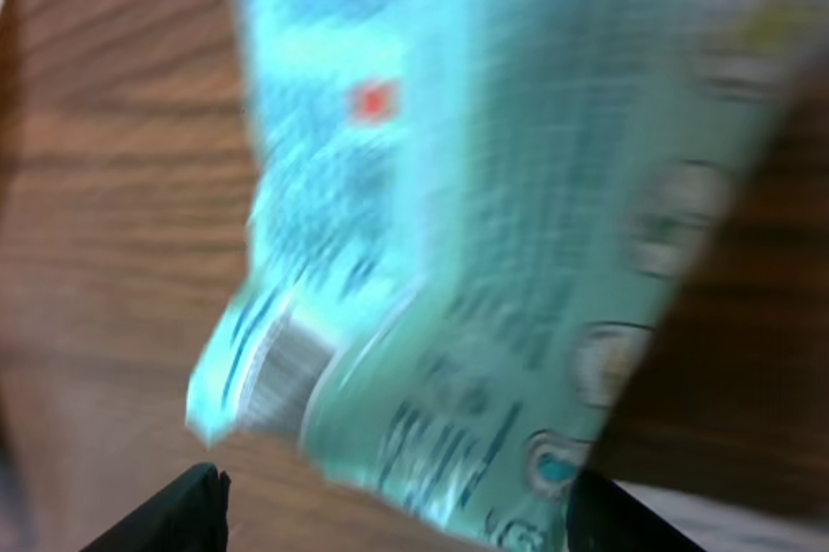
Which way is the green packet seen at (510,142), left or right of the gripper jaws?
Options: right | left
right
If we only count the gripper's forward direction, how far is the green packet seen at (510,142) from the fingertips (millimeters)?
17 mm
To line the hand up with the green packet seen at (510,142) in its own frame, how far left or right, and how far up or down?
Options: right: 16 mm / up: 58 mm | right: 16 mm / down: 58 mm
right: 16 mm / up: 58 mm
